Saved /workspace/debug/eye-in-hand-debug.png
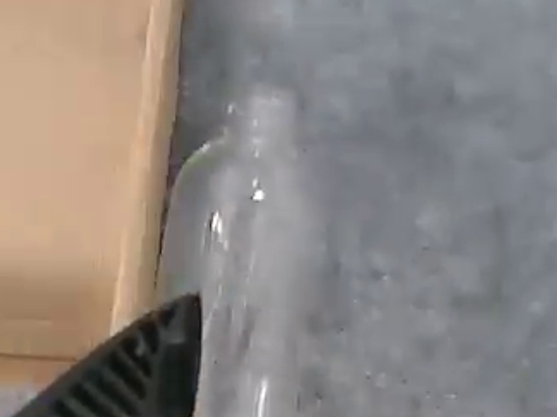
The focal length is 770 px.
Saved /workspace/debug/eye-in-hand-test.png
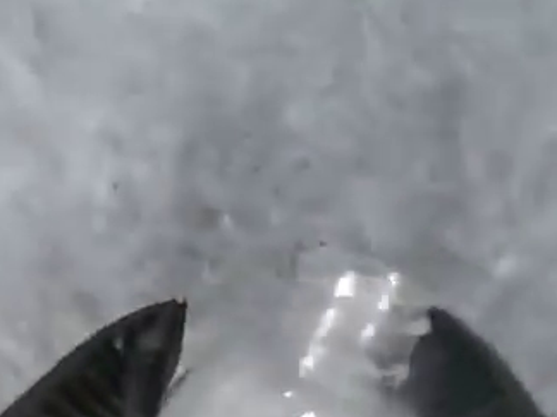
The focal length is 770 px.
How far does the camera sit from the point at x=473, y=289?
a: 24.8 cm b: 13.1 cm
b
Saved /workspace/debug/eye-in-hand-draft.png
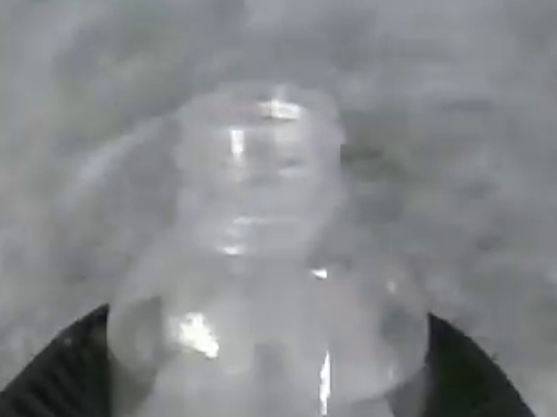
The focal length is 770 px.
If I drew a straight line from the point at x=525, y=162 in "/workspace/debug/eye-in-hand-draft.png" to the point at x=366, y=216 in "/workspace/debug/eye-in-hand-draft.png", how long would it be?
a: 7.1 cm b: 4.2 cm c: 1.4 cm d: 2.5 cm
d
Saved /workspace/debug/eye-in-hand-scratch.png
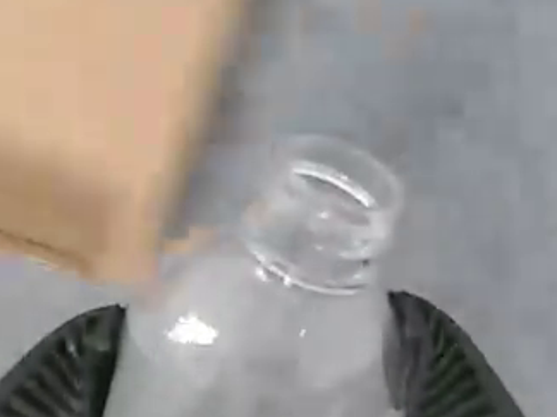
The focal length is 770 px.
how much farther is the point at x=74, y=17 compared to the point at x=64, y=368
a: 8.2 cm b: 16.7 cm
b
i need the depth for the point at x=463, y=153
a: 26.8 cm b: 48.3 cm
a
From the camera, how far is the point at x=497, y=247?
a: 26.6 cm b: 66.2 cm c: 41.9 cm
a
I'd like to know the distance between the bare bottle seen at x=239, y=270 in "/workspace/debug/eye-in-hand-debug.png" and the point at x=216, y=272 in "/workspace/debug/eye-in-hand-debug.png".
0.7 cm
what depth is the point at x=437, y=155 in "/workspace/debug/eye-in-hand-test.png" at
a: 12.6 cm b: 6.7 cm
a
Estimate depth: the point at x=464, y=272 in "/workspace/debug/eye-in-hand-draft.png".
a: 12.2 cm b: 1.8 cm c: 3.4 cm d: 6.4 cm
a
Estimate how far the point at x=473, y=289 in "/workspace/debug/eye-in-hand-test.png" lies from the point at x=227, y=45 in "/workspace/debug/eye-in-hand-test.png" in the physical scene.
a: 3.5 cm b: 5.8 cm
b
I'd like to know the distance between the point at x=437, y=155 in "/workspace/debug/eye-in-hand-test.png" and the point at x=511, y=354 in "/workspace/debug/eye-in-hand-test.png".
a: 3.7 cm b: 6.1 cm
a
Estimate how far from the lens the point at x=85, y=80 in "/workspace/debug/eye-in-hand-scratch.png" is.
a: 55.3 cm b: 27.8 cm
b
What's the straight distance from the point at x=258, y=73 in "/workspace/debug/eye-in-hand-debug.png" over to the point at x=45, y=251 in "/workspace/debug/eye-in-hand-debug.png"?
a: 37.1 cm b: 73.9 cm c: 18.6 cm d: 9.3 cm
d
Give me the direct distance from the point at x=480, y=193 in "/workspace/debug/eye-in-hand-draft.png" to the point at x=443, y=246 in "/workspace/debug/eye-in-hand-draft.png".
1.0 cm
